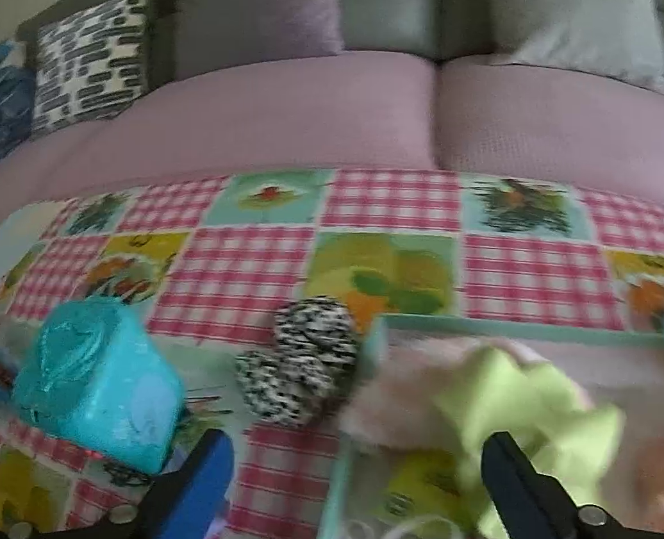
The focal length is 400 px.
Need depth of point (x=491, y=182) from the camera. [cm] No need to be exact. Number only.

36

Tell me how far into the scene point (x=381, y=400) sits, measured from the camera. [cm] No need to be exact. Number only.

18

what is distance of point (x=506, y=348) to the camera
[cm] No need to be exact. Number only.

17

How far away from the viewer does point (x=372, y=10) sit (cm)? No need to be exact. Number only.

77

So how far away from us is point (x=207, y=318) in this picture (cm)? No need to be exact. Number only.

29

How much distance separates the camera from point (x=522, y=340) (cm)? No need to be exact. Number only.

21

